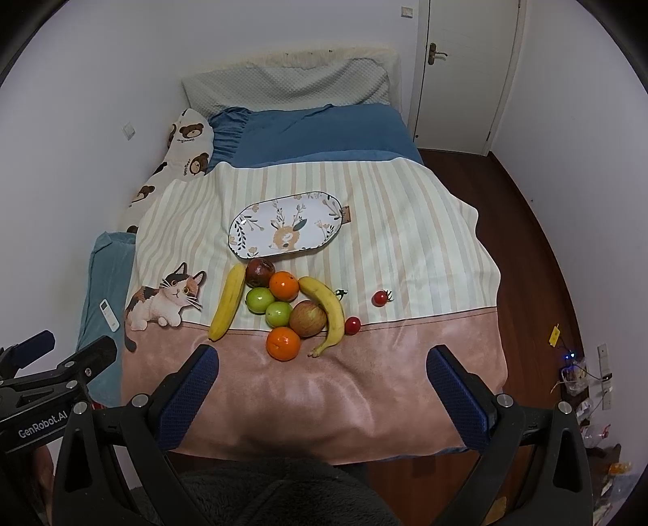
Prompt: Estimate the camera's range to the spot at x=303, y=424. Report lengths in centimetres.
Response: 39.1 centimetres.

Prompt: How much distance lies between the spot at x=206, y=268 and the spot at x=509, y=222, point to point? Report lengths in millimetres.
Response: 1912 millimetres.

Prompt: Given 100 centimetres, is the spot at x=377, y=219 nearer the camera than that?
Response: Yes.

